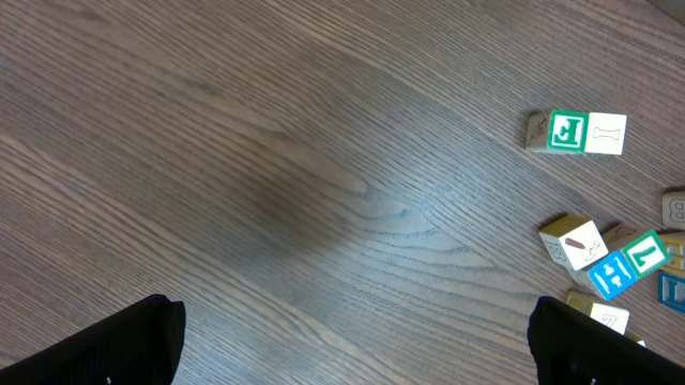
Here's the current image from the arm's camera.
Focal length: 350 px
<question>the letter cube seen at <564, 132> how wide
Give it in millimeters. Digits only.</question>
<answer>30</answer>
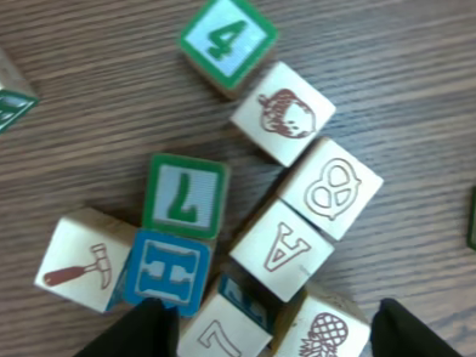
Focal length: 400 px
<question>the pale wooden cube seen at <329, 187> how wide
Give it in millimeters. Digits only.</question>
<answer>30</answer>
